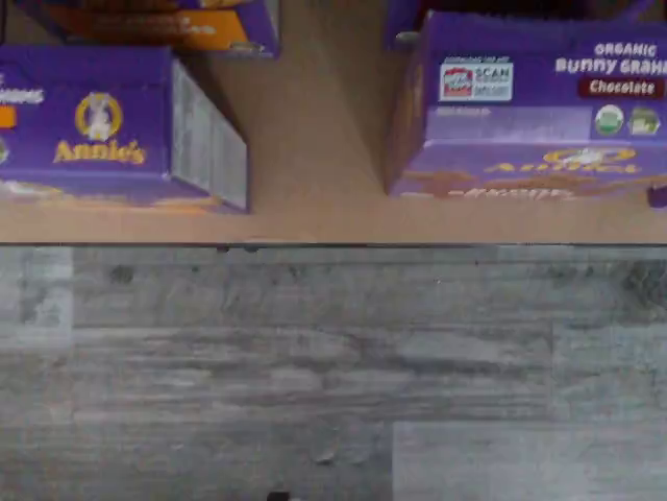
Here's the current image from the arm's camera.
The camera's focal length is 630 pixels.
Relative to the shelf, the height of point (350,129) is 0.0 centimeters.
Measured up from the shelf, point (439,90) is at 20.2 centimeters.
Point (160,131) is 20.2 centimeters above the shelf.
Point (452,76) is 20.2 centimeters above the shelf.
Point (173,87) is 19.6 centimeters above the shelf.
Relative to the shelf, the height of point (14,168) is 20.1 centimeters.
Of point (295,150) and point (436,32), point (436,32) is higher.
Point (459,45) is 20.2 centimeters above the shelf.
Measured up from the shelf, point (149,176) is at 20.1 centimeters.
